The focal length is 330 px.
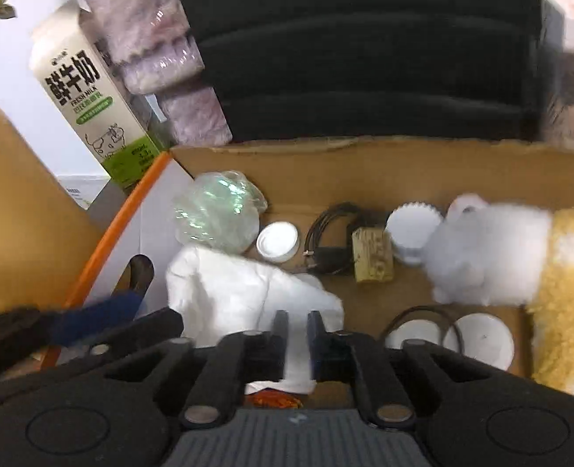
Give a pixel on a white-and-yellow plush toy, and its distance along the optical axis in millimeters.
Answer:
(521, 270), 125 millimeters

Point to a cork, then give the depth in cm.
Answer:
(373, 259), 18.3 cm

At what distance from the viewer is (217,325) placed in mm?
167

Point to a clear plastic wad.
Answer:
[217, 212]

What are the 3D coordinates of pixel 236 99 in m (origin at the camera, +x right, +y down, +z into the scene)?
(-0.045, -0.117, 0.270)

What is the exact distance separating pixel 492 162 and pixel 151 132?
0.334 meters

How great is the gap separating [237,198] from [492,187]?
0.514ft

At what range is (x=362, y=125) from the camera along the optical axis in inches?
9.53

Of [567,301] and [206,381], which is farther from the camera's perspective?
[567,301]

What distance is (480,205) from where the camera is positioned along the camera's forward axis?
0.153 meters

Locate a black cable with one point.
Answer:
(332, 239)

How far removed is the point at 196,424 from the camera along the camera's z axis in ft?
0.169

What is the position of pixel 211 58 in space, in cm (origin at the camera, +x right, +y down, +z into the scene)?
(-6.4, -14.6, 24.3)

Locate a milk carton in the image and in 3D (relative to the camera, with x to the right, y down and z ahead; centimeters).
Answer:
(90, 98), at (-20.4, -13.9, 27.4)

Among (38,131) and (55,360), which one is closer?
(55,360)

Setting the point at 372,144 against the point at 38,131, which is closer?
the point at 372,144

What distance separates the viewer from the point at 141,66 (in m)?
0.254

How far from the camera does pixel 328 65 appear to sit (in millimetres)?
214

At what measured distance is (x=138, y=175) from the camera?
35.5 centimetres

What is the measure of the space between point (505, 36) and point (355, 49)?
10.2cm

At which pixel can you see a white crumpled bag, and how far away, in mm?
[244,292], 172 mm

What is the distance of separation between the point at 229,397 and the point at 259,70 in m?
0.242

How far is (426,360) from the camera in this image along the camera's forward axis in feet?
0.238
